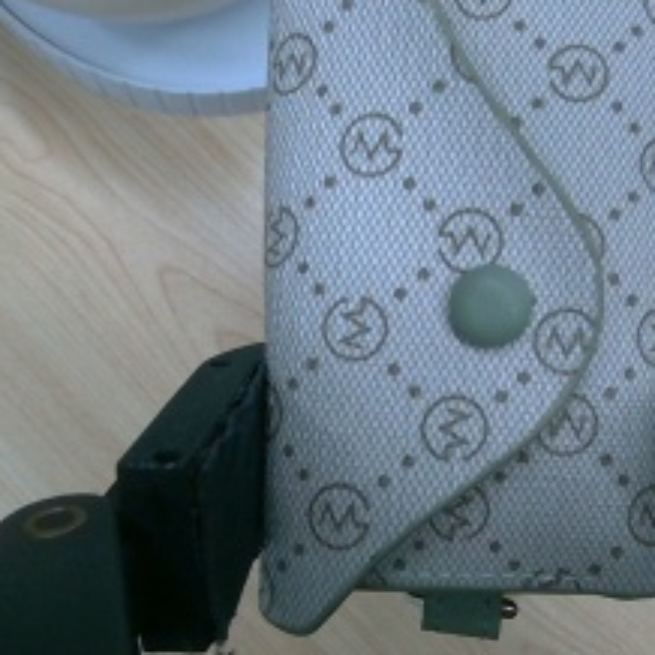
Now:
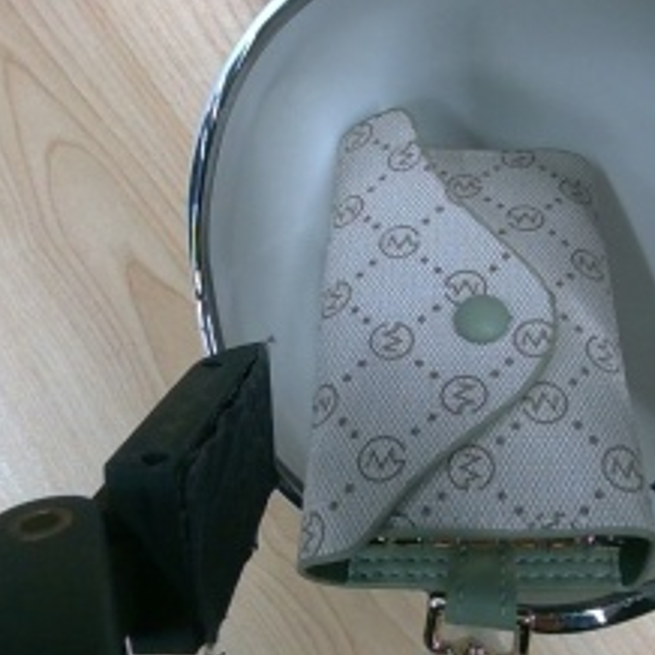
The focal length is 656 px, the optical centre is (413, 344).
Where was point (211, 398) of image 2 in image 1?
on the gripper
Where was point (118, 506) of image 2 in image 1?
on the gripper
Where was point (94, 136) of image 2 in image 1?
out of view
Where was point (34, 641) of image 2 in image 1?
on the gripper
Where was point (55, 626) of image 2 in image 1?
on the gripper
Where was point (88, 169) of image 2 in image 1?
out of view
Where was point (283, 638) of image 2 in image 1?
[42, 253]
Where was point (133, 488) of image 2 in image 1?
on the gripper
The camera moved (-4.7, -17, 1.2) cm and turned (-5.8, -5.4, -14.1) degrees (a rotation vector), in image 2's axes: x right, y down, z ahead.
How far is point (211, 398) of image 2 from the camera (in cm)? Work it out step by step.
In image 1: it moves with the camera, so can't triangulate
Depth ≈ 8.0 cm
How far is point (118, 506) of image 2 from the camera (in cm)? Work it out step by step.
In image 1: it moves with the camera, so can't triangulate
Depth ≈ 6.6 cm
